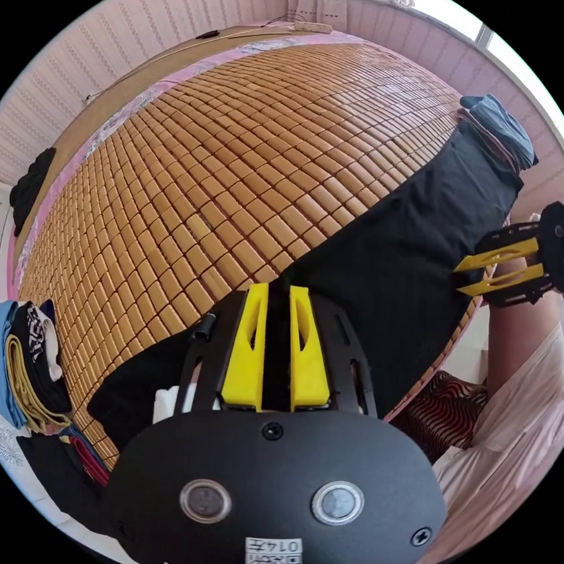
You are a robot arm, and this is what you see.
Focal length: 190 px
camera range to the spot at pixel column 259, row 237: 220 mm
lens-to-spot at pixel column 372, row 201 distance: 226 mm
estimated depth of the spot at pixel column 227, row 280: 212 mm
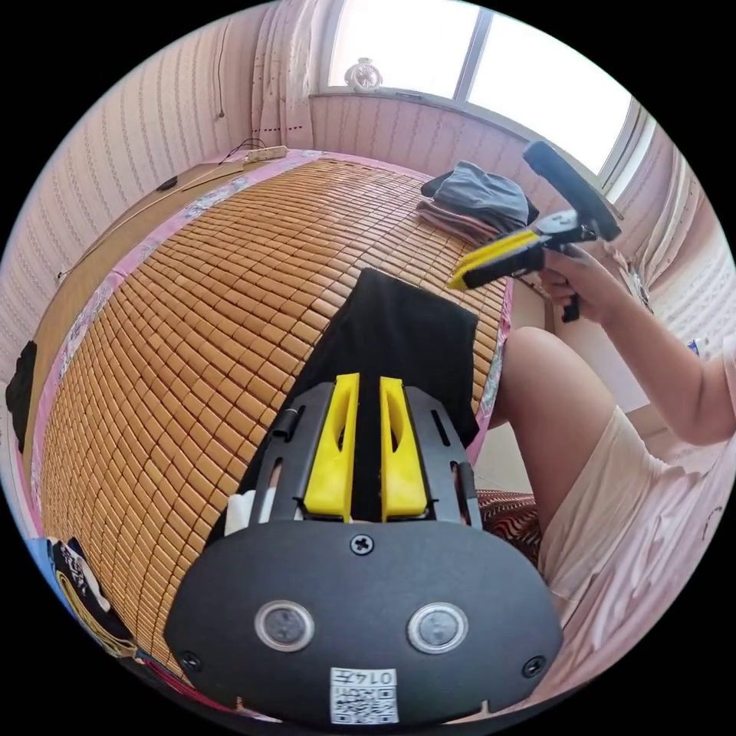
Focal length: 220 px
camera range to the spot at pixel column 254, row 231: 402 mm
lens-to-spot at pixel column 403, row 482 distance: 68 mm
estimated depth of the spot at pixel column 425, row 346: 308 mm
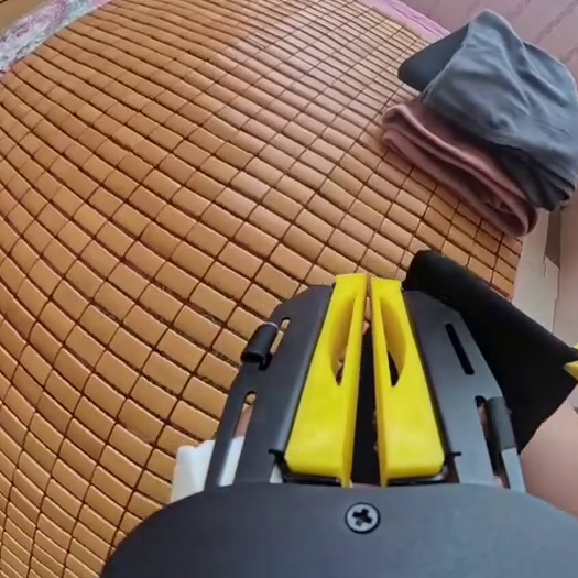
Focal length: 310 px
camera range to the spot at pixel column 143, row 291: 299 mm
lens-to-spot at pixel column 262, row 104 distance: 378 mm
estimated depth of the spot at pixel column 294, row 37: 428 mm
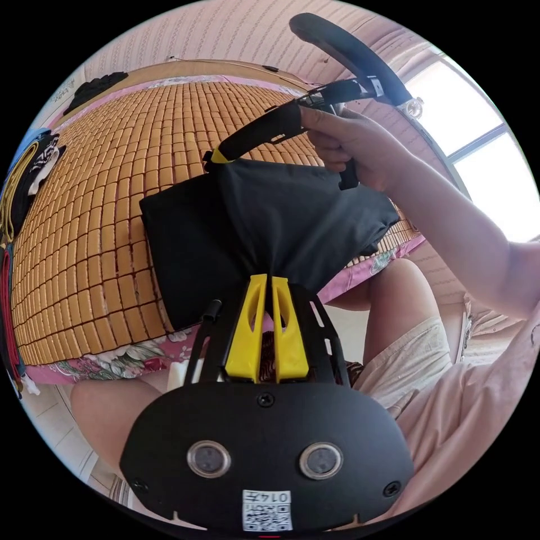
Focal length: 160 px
camera range to the spot at pixel column 291, row 143: 326 mm
lens-to-spot at pixel column 325, row 369 distance: 60 mm
estimated depth of the spot at pixel column 405, row 349: 213 mm
